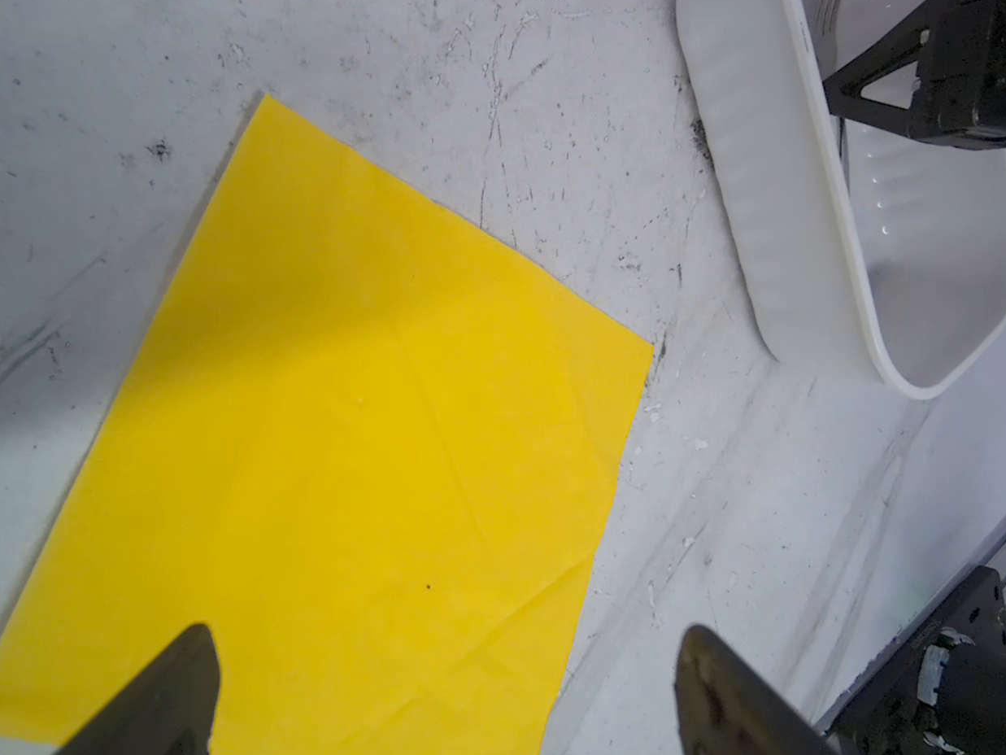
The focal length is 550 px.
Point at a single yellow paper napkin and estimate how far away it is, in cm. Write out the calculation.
Position in the image: (346, 415)
Edges: (111, 409), (575, 629)
Apparent span = sqrt((575 - 111)^2 + (629 - 409)^2) = 514 px
True span ≈ 20.3 cm
Depth = focal length * true span / apparent span = 550 * 20.3 / 514 = 21.7 cm
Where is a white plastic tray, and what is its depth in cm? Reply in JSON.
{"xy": [742, 144], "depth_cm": 27.5}
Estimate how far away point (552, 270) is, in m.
0.246
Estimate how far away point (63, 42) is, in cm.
16.8
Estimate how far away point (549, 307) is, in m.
0.243
